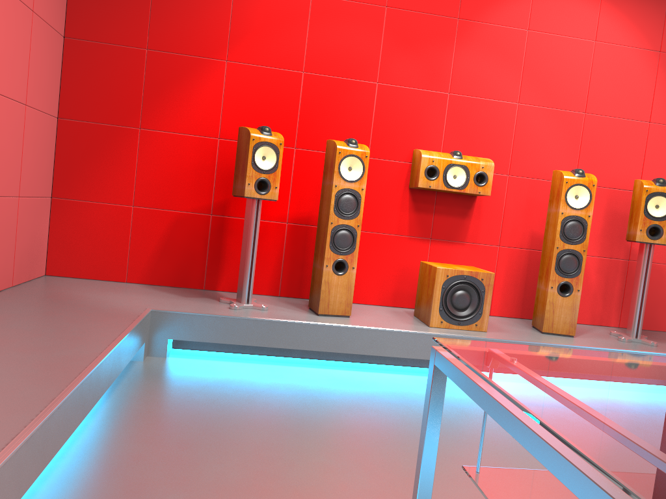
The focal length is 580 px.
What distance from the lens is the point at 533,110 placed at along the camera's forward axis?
13.2ft

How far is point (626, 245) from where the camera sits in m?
4.19

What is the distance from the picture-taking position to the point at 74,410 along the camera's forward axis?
1777mm

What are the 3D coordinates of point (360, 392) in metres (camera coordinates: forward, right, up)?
(2.84, 0.14, -0.70)

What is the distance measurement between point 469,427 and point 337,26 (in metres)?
2.65

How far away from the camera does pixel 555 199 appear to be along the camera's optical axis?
3666 mm

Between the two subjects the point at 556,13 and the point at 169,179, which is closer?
the point at 169,179

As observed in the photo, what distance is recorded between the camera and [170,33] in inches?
144

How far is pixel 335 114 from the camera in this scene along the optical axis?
3839mm

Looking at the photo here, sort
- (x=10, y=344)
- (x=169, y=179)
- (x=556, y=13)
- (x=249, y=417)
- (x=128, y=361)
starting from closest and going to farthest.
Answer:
(x=10, y=344) < (x=249, y=417) < (x=128, y=361) < (x=169, y=179) < (x=556, y=13)

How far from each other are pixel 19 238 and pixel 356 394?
206 cm

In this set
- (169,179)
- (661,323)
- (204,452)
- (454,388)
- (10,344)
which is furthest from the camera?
(661,323)

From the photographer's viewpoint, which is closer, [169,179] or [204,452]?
[204,452]

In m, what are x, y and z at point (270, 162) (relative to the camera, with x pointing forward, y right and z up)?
(3.29, -0.35, 0.50)

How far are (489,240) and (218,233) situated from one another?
1.87 m

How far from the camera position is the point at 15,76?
2959 millimetres

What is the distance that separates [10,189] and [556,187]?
3184 mm

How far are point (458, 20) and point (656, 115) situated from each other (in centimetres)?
160

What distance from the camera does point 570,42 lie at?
158 inches

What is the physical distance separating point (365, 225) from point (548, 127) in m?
1.47

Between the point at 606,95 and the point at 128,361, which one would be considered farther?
the point at 606,95

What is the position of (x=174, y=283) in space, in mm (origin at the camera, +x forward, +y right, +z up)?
(3796, -1042, -225)

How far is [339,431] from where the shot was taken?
2.31 meters
